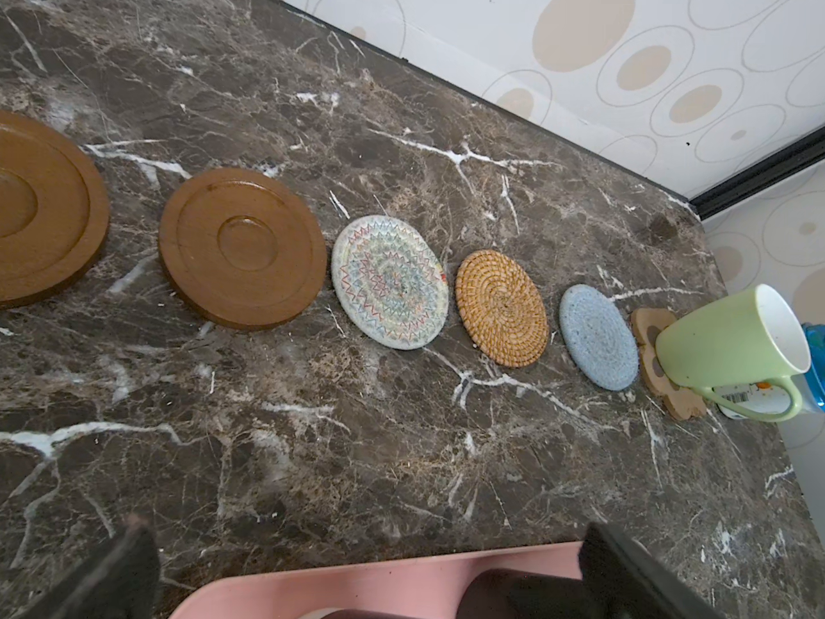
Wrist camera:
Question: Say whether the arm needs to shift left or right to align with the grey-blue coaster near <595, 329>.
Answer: That's right.

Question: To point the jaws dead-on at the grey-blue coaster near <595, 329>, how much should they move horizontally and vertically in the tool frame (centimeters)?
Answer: Shift 23.8 cm right and 13.0 cm down.

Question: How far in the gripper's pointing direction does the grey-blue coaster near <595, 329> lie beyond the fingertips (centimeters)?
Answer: Approximately 32.4 cm.

